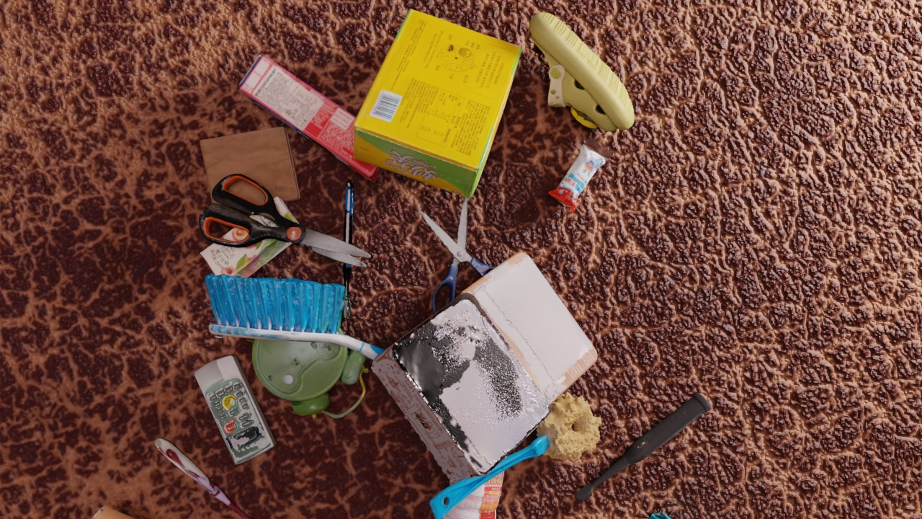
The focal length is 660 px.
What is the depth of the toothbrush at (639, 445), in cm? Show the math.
Edge pixels: (576, 498), (706, 398)
Actual size parallel to the image plane ~ 21.4 cm
Apparent size = sqrt((706 - 576)**2 + (498 - 398)**2) = 164 px
Depth = focal length * actual size / apparent size = 660 * 21.4 / 164 = 86.1 cm
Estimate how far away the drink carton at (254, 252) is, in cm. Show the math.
Edge pixels: (212, 272), (292, 214)
Actual size parallel to the image plane ~ 12.9 cm
Apparent size = sqrt((292 - 212)**2 + (272 - 214)**2) = 99 px
Depth = focal length * actual size / apparent size = 660 * 12.9 / 99 = 86.0 cm
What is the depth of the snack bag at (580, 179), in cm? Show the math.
Edge pixels: (600, 144), (561, 202)
Actual size parallel to the image plane ~ 9.3 cm
Apparent size = sqrt((600 - 561)**2 + (202 - 144)**2) = 70 px
Depth = focal length * actual size / apparent size = 660 * 9.3 / 70 = 87.7 cm
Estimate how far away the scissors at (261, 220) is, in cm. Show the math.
Edge pixels: (211, 191), (364, 267)
Actual size parallel to the image plane ~ 21.2 cm
Apparent size = sqrt((364 - 211)**2 + (267 - 191)**2) = 171 px
Depth = focal length * actual size / apparent size = 660 * 21.2 / 171 = 81.8 cm
